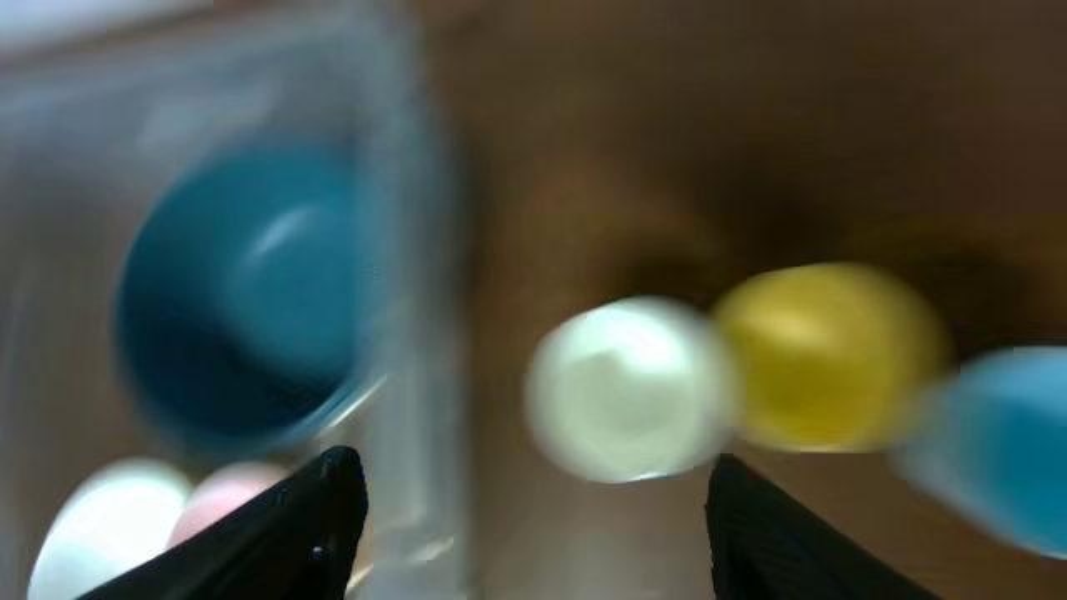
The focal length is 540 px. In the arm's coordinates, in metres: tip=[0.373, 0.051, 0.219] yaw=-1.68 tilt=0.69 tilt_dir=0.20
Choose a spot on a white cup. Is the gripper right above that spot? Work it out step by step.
White cup: pixel (626, 387)
Spot straight below the gripper: (612, 453)
Error right in the picture ≈ 0.006 m
Error up in the picture ≈ 0.029 m
Picture right, in the arm's axes = (cos(yaw), sin(yaw)) = (cos(-1.68), sin(-1.68)) = (-0.109, -0.994)
Picture up, in the arm's axes = (-sin(yaw), cos(yaw)) = (0.994, -0.109)
Move = error right · picture right + error up · picture up = 0.006 · (-0.109, -0.994) + 0.029 · (0.994, -0.109) = (0.028, -0.009) m
New position = tip + move = (0.373, 0.051) + (0.028, -0.009) = (0.401, 0.042) m
Distance to move = √(0.028² + (-0.009)²) = 0.029 m
Lined up (within 0.02 m)? 0.029 ≥ 0.02, so no
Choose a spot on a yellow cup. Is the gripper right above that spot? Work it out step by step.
Yellow cup: pixel (829, 354)
Spot straight below the gripper: (612, 453)
Error right in the picture ≈ 0.093 m
Error up in the picture ≈ 0.042 m
Picture right, in the arm's axes = (cos(yaw), sin(yaw)) = (cos(-1.68), sin(-1.68)) = (-0.109, -0.994)
Picture up, in the arm's axes = (-sin(yaw), cos(yaw)) = (0.994, -0.109)
Move = error right · picture right + error up · picture up = 0.093 · (-0.109, -0.994) + 0.042 · (0.994, -0.109) = (0.032, -0.097) m
New position = tip + move = (0.373, 0.051) + (0.032, -0.097) = (0.405, -0.046) m
Distance to move = √(0.032² + (-0.097)²) = 0.102 m
Lined up (within 0.02 m)? 0.102 ≥ 0.02, so no
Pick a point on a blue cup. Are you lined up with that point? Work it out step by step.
Blue cup: pixel (1001, 450)
Spot straight below the gripper: (612, 453)
Error right in the picture ≈ 0.150 m
Error up in the picture ≈ 0.003 m
Picture right, in the arm's axes = (cos(yaw), sin(yaw)) = (cos(-1.68), sin(-1.68)) = (-0.109, -0.994)
Picture up, in the arm's axes = (-sin(yaw), cos(yaw)) = (0.994, -0.109)
Move = error right · picture right + error up · picture up = 0.150 · (-0.109, -0.994) + 0.003 · (0.994, -0.109) = (-0.013, -0.149) m
New position = tip + move = (0.373, 0.051) + (-0.013, -0.149) = (0.360, -0.098) m
Distance to move = √((-0.013)² + (-0.149)²) = 0.150 m
Lined up (within 0.02 m)? 0.150 ≥ 0.02, so no
